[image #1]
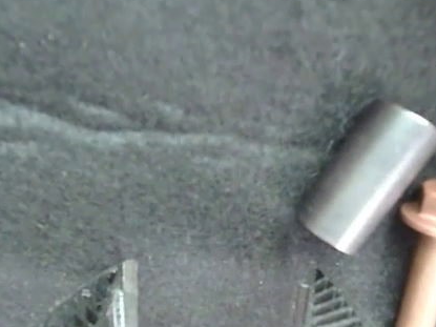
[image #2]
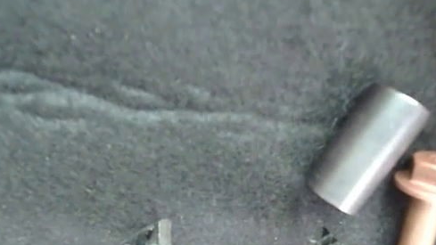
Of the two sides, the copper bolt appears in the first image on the right.
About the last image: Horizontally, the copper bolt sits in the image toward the right.
